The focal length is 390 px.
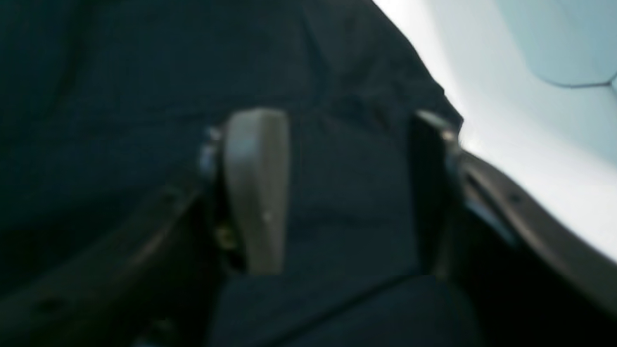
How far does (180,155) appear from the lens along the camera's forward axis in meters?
0.25

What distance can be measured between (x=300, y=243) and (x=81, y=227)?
0.12 m

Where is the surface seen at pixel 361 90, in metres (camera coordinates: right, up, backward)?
(0.040, 0.060, -0.278)

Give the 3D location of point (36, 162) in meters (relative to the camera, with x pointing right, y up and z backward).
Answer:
(-0.160, 0.006, -0.245)

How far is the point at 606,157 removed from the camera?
10.13 inches

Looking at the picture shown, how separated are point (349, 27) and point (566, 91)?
0.18 meters

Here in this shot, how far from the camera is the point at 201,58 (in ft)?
0.94

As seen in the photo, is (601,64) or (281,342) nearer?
(281,342)

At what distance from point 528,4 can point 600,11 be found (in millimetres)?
62

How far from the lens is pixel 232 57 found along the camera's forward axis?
0.948ft

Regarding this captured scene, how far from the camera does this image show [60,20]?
0.30 m

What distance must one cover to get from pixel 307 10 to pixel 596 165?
0.25 m

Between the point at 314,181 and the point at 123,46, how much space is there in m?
0.17

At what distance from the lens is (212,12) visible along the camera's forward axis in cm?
30.8

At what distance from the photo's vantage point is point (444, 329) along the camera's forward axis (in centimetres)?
21.0

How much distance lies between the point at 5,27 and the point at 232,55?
0.528 feet

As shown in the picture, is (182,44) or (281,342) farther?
(182,44)

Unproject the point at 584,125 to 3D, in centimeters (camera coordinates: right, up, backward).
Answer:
(20.8, 3.6, -26.9)

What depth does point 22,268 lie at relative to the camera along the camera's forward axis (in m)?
0.22

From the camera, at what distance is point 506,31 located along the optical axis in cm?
31.1
